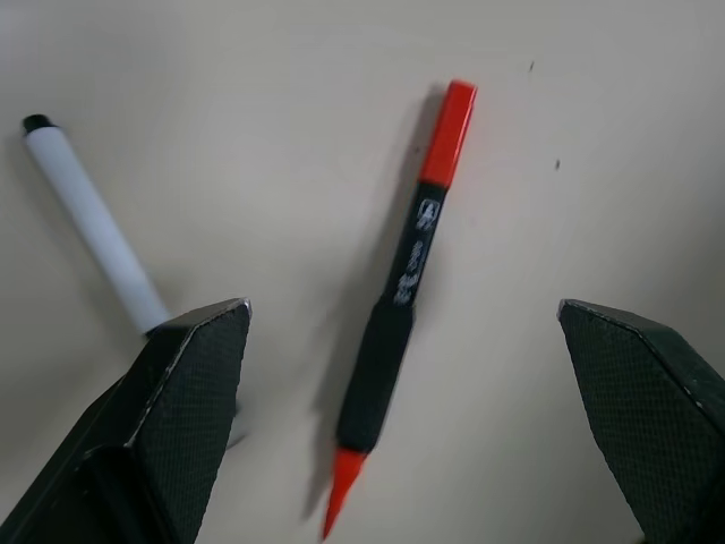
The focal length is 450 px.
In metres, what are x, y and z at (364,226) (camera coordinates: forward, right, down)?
(0.134, 0.000, -0.016)

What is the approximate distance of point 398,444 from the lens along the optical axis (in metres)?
0.134

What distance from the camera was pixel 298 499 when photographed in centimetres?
13.1

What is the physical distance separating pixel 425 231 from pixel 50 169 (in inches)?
4.16

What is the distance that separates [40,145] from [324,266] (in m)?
0.085

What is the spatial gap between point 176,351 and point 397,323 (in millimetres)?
68

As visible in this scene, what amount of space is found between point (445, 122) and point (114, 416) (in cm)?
11.0

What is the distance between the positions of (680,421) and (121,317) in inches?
5.12

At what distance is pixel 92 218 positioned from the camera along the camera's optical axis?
12.4 cm

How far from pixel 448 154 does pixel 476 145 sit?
1.5 cm

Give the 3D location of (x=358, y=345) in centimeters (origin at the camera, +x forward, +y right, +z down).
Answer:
(13.4, -0.1, 2.0)

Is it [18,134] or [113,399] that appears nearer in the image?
[113,399]

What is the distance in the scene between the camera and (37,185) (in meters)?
0.125

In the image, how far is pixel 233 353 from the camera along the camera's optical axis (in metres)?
0.092

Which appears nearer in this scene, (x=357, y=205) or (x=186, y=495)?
(x=186, y=495)

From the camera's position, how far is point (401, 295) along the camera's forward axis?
0.126 m

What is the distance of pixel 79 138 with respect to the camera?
0.416 feet

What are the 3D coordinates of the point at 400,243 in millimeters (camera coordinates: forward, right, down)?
(128, 11, -10)

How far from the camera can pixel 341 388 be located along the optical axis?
13.3 cm

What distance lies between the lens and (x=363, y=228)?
134 mm

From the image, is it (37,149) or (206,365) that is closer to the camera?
(206,365)
